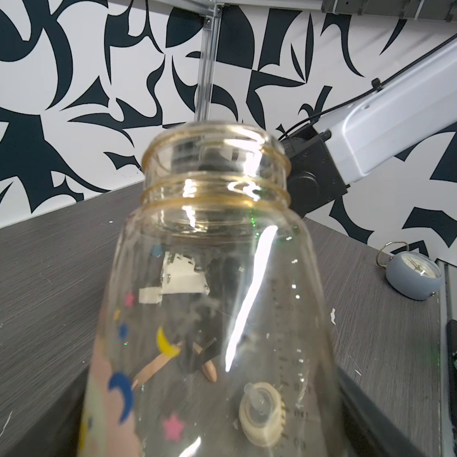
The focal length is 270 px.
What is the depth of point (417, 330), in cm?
45.5
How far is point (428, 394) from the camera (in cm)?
36.4
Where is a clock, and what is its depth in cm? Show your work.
Pixel: (414, 275)
Edges: (396, 289), (420, 253)
Apparent size = sqrt((420 - 396)^2 + (289 - 253)^2) = 43 px
True size ≈ 8.6 cm
Distance from the camera = focal length * true size / apparent size = 270 * 8.6 / 43 = 54.0 cm
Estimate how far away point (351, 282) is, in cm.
53.3
